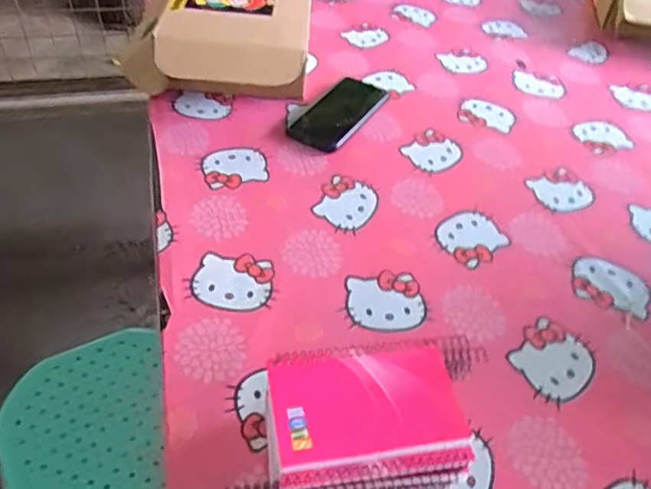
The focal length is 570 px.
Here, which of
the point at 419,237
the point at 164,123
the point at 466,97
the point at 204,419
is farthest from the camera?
the point at 466,97

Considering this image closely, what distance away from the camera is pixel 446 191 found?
2.296 ft

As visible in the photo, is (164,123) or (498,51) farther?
(498,51)

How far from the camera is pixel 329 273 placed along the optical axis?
595 millimetres

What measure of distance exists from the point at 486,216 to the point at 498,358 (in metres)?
0.199

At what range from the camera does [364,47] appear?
3.086ft

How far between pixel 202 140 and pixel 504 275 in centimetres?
40.0

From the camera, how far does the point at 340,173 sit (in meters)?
0.706

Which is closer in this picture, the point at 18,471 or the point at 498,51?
the point at 18,471

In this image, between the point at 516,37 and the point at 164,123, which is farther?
the point at 516,37

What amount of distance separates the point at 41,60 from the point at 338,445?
4.347ft

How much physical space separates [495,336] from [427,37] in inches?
24.11

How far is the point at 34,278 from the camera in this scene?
1.675 metres

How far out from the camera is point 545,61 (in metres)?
0.949

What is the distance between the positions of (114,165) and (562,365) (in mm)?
1338

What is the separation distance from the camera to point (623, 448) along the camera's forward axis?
0.485 metres

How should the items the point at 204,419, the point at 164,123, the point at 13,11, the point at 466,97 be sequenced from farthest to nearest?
1. the point at 13,11
2. the point at 466,97
3. the point at 164,123
4. the point at 204,419

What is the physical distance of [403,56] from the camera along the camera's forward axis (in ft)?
3.043

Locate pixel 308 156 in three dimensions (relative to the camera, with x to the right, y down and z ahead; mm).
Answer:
(-22, -112, 729)

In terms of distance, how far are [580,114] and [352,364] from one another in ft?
2.053

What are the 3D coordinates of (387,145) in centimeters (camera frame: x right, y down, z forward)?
(8.1, -13.0, 75.1)

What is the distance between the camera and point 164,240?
606 millimetres

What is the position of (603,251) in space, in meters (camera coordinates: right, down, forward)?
(0.316, 0.008, 0.650)
